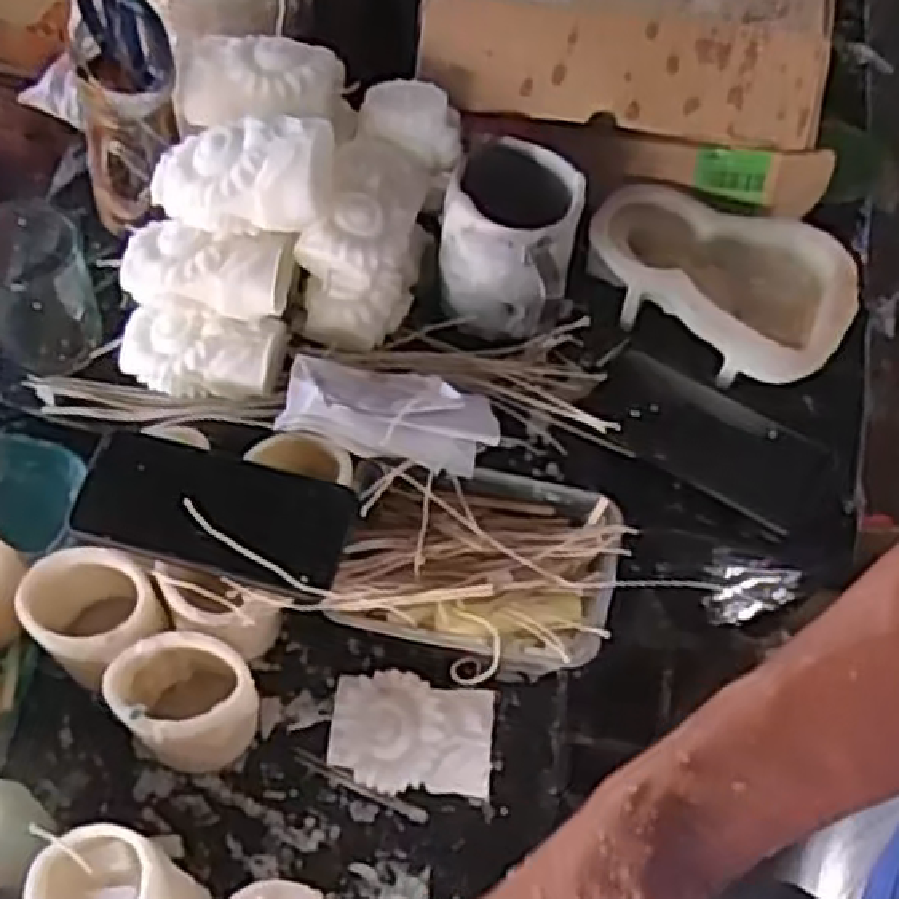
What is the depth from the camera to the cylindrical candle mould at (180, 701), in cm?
63.9
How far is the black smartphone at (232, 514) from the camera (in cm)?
63.8
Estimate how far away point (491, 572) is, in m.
0.65
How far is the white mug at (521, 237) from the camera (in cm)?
73.5
